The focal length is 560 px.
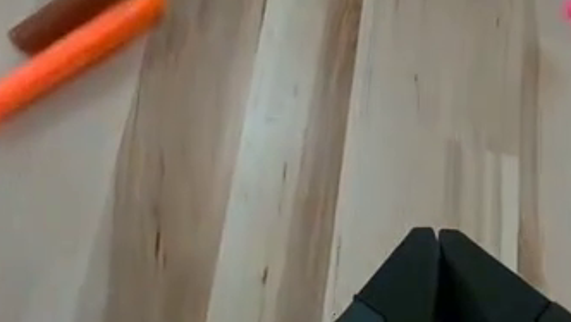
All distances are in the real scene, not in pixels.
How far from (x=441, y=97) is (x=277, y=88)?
0.256ft

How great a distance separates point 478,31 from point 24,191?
0.21m

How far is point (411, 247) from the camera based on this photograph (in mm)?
92

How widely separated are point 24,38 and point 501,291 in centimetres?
21.2

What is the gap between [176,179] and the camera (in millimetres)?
231

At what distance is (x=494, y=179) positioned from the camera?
0.25 meters

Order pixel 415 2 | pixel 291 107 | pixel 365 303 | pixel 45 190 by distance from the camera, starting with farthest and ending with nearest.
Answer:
pixel 415 2 > pixel 291 107 > pixel 45 190 > pixel 365 303

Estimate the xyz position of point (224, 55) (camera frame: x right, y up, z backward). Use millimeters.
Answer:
(-25, 45, -248)

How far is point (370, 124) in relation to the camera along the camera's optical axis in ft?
0.82

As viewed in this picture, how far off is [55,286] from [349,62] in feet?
0.48

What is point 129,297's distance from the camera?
0.22m

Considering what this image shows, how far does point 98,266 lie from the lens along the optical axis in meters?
0.22

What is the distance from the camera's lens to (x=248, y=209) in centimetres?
23.1

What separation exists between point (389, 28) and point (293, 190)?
0.09 meters

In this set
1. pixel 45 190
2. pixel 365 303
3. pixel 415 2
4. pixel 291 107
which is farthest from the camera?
pixel 415 2

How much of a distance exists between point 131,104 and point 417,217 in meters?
0.13

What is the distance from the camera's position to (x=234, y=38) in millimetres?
251

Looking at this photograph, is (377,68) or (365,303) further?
(377,68)

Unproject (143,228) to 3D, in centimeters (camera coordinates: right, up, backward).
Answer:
(-5.2, -2.5, -22.4)

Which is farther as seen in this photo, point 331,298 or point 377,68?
point 377,68

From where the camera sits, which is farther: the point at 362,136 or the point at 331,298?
the point at 362,136

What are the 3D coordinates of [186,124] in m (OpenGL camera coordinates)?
(-0.038, 0.015, -0.238)

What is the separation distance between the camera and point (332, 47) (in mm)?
258
